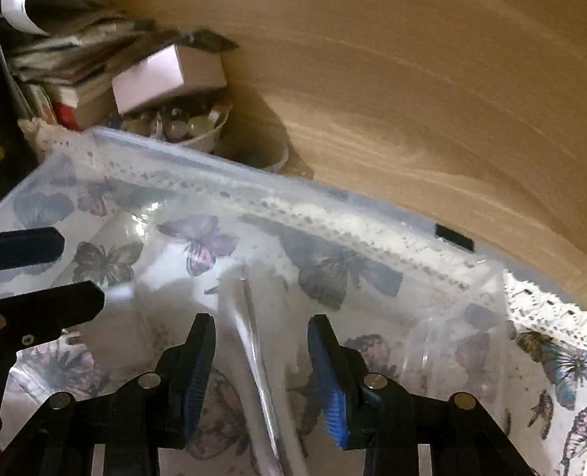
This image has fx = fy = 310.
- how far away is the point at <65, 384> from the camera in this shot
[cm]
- Approximately 12.0cm.
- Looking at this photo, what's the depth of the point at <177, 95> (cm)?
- Approximately 20.7cm.
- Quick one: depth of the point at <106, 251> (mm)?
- Approximately 183mm.
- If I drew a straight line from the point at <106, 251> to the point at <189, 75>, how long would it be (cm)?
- Approximately 14.2cm.
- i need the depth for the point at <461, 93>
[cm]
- Approximately 19.1cm.
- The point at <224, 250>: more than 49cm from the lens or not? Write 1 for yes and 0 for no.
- 0
